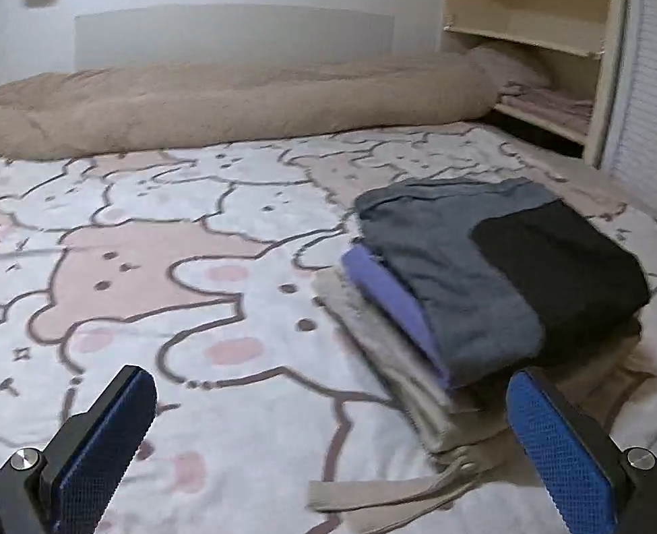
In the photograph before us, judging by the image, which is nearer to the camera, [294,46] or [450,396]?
[450,396]

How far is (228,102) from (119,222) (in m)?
0.527

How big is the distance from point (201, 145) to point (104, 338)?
73.7cm

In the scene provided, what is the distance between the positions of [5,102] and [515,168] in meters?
1.461

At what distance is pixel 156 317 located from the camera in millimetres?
480

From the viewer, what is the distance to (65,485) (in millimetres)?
60

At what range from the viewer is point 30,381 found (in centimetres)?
36.2

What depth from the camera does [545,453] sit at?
0.084 m

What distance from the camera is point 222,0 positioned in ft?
3.652

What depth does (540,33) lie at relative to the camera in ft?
4.285

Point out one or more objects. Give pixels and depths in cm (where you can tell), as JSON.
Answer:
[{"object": "rolled beige duvet", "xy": [196, 102], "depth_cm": 101.4}, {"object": "wooden shelf", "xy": [527, 36]}, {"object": "bed", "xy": [208, 272], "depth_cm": 57.3}]

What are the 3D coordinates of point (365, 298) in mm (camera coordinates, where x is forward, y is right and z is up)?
(411, 37, -31)

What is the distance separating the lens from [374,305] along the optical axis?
0.399 metres

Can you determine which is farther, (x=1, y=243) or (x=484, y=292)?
(x=1, y=243)

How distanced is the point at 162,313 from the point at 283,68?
96.3cm

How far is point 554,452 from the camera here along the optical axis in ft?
0.258

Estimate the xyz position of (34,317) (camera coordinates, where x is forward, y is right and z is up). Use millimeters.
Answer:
(450, -392, -72)

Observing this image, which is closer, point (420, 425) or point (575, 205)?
point (420, 425)
